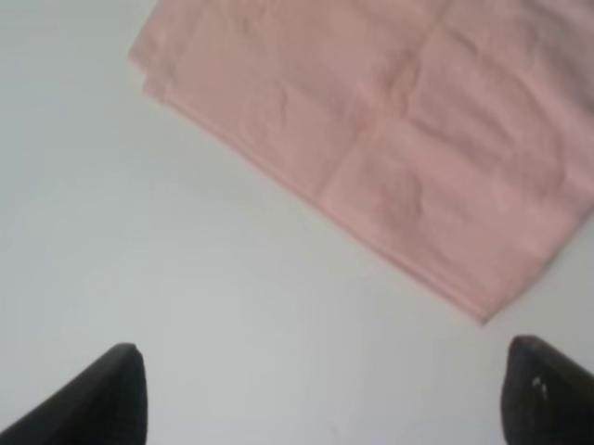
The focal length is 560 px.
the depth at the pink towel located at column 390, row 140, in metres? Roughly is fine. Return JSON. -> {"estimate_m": 0.30}
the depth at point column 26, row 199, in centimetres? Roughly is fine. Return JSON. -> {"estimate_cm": 36}
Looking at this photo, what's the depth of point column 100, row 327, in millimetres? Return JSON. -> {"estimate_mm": 364}
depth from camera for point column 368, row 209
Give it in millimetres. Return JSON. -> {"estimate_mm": 309}
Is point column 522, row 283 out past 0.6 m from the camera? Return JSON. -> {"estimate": false}
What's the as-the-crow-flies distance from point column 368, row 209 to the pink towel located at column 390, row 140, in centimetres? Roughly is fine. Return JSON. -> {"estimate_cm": 4}
